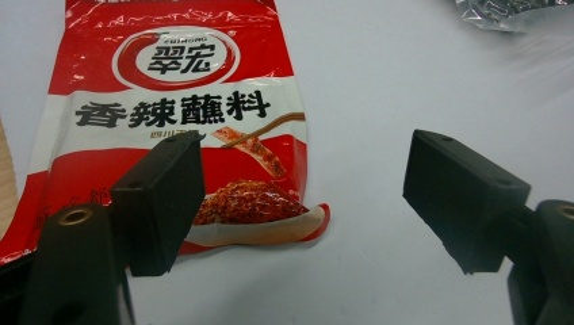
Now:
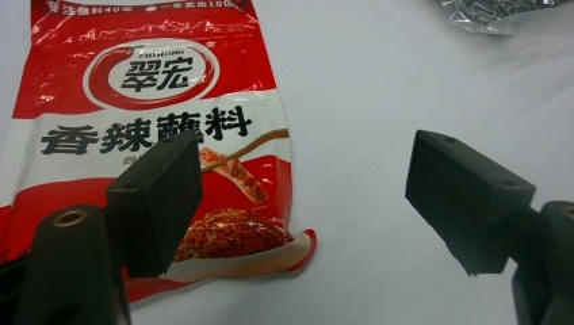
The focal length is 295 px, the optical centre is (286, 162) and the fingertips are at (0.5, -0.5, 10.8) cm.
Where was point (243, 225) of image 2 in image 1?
[262, 194]
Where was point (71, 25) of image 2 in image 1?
[101, 11]
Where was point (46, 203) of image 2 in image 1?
[80, 169]
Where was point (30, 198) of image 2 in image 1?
[66, 163]
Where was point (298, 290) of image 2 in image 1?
[311, 260]
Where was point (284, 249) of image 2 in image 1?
[300, 220]
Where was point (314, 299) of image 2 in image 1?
[326, 269]
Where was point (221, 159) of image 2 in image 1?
[241, 137]
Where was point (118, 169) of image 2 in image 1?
[146, 142]
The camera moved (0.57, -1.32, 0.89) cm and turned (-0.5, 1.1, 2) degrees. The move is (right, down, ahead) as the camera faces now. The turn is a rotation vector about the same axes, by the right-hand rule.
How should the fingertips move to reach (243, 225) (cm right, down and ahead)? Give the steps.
Match in image 1: (262, 194)
Lens distortion: small
Corrected for the turn = (262, 194) rotated by (0.5, -1.1, -2) degrees = (257, 192)
Disparity in y = 192 - 225 = -33 px
Pixels from centre = 192 - 162 = 30 px
Depth = (focal length * move down - pixels from centre * move ahead) / disparity = (295 * (-1.32) - 30 * 0.89) / (-33) = (-389.4 - 26.7) / (-33) = -416.1 / (-33) = 12.6 cm
Right of the camera = (x - centre x) * depth / focal length = (243 - 286) * 12.6 / 295 = -1.8 cm
Down from the camera = (y - centre y) * depth / focal length = (225 - 162) * 12.6 / 295 = 2.7 cm
Offset = (right, down, depth) - fingertips = (-1.8, 2.7, 12.6) - (0.5, -0.5, 10.8) = (-2.3, 3.2, 1.8) cm
Between the fingers? no
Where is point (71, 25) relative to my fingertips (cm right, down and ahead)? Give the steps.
Match in image 1: (101, 11)
Lens distortion: small
Corrected for the turn = (101, 11) rotated by (0.5, -1.1, -2) degrees = (87, 13)
Disparity in x = 87 - 71 = 16 px
Pixels from centre = 87 - 286 = -199 px
Depth = (focal length * move right - pixels from centre * move ahead) / disparity = (295 * 0.57 - (-199) * 0.89) / 16 = (168.15 - (-177.11)) / 16 = 345.26 / 16 = 21.6 cm
Right of the camera ≈ -16.0 cm
Down from the camera ≈ -10.2 cm
Offset = (right, down, depth) - fingertips = (-16.0, -10.2, 21.6) - (0.5, -0.5, 10.8) = (-16.5, -9.7, 10.8) cm
Between the fingers? no
